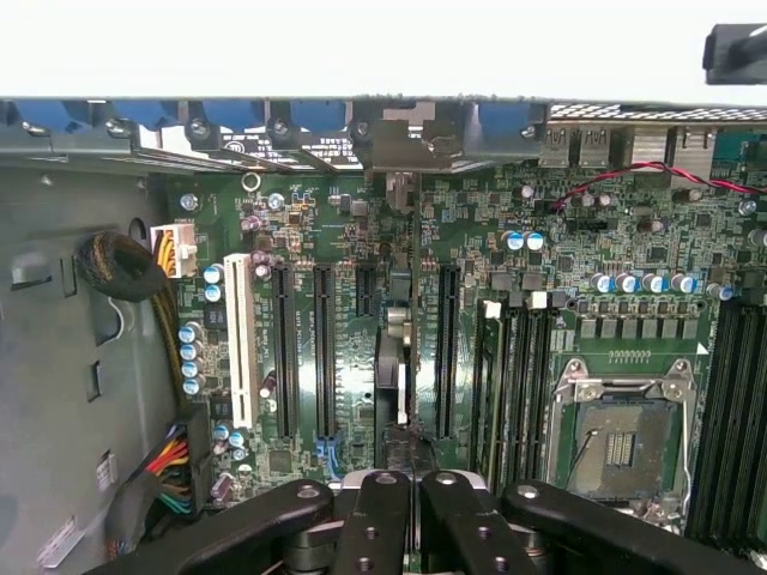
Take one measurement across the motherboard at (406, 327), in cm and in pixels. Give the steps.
Real span ≈ 27.6 cm
Opposite edges: (180, 316), (718, 344)
Apparent span = √((718 − 180)² + (344 − 316)²) = 539 px
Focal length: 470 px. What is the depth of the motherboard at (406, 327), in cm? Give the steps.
Depth = focal length × real span ÷ apparent span = 470 × 27.6 ÷ 539 = 24.1 cm
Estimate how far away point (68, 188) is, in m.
0.165
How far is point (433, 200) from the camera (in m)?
0.227
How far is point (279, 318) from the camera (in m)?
0.235
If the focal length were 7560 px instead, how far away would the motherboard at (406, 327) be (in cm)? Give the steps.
Depth = focal length × real span ÷ apparent span = 7560 × 27.6 ÷ 539 = 387.1 cm
